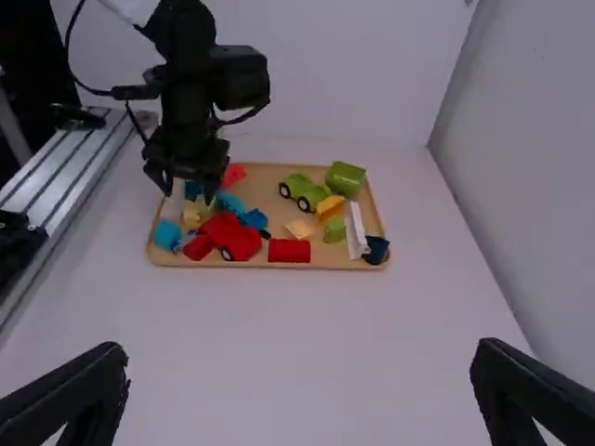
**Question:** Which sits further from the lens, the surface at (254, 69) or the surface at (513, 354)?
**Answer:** The surface at (254, 69).

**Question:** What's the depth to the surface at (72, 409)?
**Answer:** 7.3 cm.

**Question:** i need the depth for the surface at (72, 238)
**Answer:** 55.7 cm.

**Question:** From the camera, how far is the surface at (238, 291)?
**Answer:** 51.6 cm.

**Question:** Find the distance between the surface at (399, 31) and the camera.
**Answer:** 70.1 cm.

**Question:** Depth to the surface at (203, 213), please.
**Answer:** 60.3 cm.

